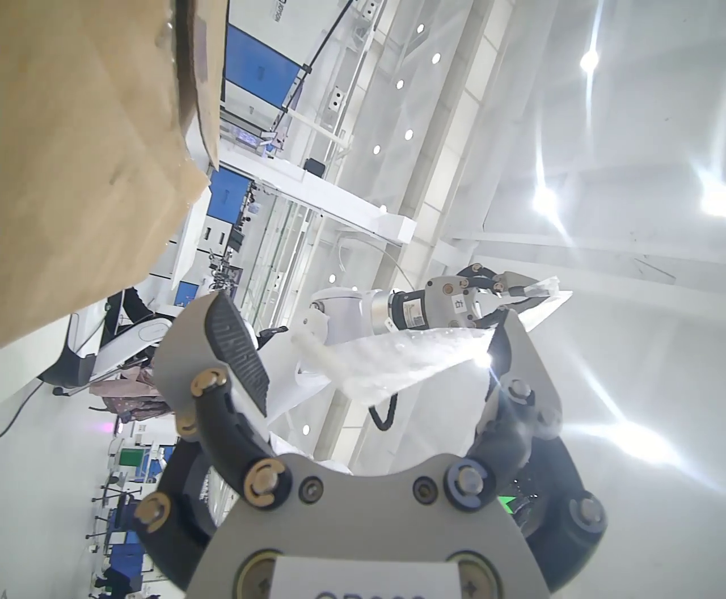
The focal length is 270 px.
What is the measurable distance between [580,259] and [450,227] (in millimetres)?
4179

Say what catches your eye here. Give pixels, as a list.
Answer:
- box wall (85, 158)
- film (397, 363)

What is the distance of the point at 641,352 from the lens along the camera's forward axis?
424.9 cm

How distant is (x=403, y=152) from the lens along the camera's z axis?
872.6 cm

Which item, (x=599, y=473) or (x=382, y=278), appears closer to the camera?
(x=599, y=473)

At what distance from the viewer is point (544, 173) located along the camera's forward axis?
22.545 feet

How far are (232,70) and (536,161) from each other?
24.114 feet

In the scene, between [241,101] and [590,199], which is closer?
[241,101]

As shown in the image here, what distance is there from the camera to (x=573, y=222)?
6047 mm

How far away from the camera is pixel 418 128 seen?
8.432 meters

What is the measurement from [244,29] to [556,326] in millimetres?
7017

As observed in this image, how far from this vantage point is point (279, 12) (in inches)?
98.46

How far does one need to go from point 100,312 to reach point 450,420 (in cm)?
740.7

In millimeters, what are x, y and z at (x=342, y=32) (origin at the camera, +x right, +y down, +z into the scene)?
(-814, -7758, 7411)

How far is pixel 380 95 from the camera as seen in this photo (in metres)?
8.675

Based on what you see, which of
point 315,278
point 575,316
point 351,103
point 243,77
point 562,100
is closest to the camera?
point 243,77

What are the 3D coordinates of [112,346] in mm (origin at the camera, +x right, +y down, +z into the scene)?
(-1539, 277, 1535)

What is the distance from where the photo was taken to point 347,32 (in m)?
7.456
